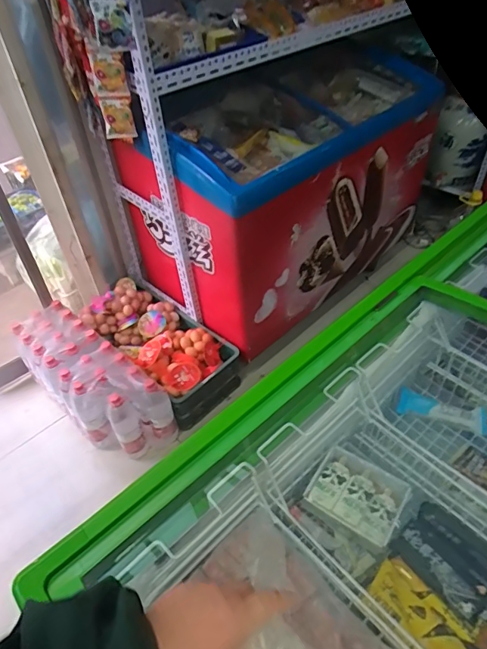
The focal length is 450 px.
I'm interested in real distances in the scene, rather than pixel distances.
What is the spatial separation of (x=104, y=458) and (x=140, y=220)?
0.881 m

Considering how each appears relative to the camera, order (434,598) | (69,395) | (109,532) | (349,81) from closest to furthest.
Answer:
(109,532)
(434,598)
(69,395)
(349,81)

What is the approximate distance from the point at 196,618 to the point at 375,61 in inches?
81.98

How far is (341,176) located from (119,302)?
0.960m

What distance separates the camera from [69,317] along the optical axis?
1671mm

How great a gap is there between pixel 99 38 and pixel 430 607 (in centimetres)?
141.4

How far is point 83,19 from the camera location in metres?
1.140

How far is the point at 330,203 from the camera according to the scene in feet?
5.296

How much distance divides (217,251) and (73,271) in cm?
78.8

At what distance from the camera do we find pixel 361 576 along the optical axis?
84.7 centimetres

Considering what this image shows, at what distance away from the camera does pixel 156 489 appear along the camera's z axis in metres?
0.672

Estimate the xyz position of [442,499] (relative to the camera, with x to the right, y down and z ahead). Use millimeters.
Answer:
(385, 340, 877)

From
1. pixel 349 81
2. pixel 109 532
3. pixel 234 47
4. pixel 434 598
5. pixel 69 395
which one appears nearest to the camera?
pixel 109 532

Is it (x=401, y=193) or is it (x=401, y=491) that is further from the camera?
(x=401, y=193)

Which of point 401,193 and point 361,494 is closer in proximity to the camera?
point 361,494

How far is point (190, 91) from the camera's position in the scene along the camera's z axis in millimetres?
1362

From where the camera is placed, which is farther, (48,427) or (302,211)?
(48,427)

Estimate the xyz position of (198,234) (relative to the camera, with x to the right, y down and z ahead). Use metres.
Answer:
(-0.148, -0.294, 1.484)

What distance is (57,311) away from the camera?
168.4 cm

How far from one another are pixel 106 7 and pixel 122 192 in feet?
2.189

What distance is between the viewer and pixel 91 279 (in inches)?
76.86

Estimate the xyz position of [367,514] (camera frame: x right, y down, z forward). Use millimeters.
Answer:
(234, 358, 851)

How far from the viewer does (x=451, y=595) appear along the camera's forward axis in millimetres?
775
